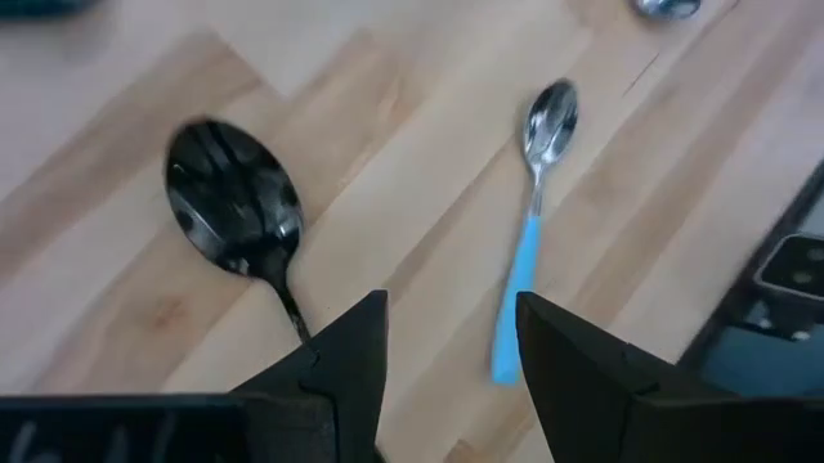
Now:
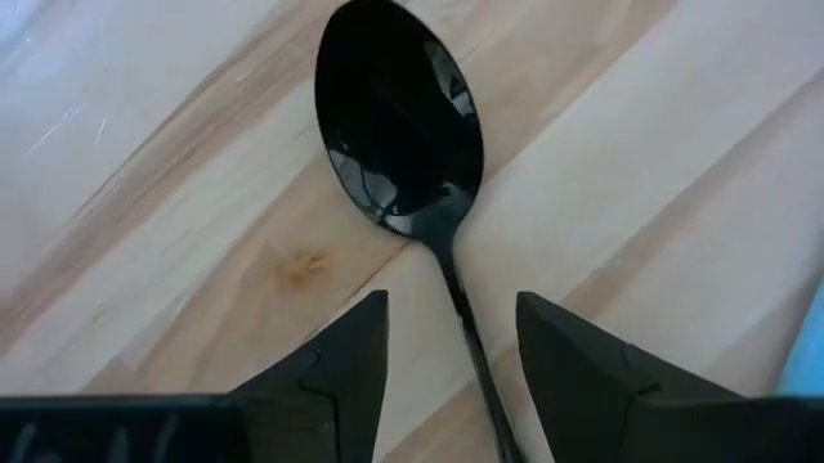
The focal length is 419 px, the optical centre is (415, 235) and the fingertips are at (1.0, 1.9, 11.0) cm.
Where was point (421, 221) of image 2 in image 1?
[260, 263]
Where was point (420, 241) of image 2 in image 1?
[260, 278]
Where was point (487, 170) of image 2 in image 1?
[305, 223]
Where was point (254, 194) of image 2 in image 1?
[112, 258]
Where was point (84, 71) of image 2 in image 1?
out of view
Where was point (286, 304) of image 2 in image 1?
[153, 342]
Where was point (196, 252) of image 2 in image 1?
[59, 312]
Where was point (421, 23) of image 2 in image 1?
[243, 133]
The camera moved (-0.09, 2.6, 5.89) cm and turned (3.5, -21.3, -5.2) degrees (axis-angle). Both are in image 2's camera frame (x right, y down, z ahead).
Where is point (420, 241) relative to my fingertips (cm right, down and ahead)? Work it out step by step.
Match in image 1: (260, 278)
Lens distortion: small
Corrected for the turn = (260, 278) rotated by (-3.5, 21.3, 5.2) degrees = (418, 294)
Parallax in y = 294 - 241 = 53 px
Pixels from centre = 294 - 235 = 59 px
Depth = (focal length * move down - pixels from centre * move ahead) / parallax = (419 * 2.6 - 59 * 5.89) / 53 = (1089.4 - 347.51) / 53 = 741.89 / 53 = 14.0 cm
Right of the camera = (x - centre x) * depth / focal length = (420 - 415) * 14.0 / 419 = 0.2 cm
Down from the camera = (y - centre y) * depth / focal length = (241 - 235) * 14.0 / 419 = 0.2 cm
From the fingertips = (right, down, depth) - fingertips = (0.2, 0.2, 14.0) - (1.0, 1.9, 11.0) = (-0.8, -1.7, 3.0) cm
Would closing now pinch that exact spot? no
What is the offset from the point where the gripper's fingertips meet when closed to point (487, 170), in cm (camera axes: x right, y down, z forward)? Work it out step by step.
Match in image 1: (305, 223)
Lens distortion: small
Corrected for the turn = (305, 223) rotated by (-3.5, 21.3, 5.2) degrees = (464, 246)
Parallax in y = 246 - 170 = 76 px
Pixels from centre = 246 - 235 = 11 px
Depth = (focal length * move down - pixels from centre * move ahead) / parallax = (419 * 2.6 - 11 * 5.89) / 76 = (1089.4 - 64.79) / 76 = 1024.61 / 76 = 13.5 cm
Right of the camera = (x - centre x) * depth / focal length = (487 - 415) * 13.5 / 419 = 2.3 cm
Down from the camera = (y - centre y) * depth / focal length = (170 - 235) * 13.5 / 419 = -2.1 cm
From the fingertips = (right, down, depth) - fingertips = (2.3, -2.1, 13.5) - (1.0, 1.9, 11.0) = (1.3, -4.0, 2.5) cm
Would closing now pinch that exact spot? no
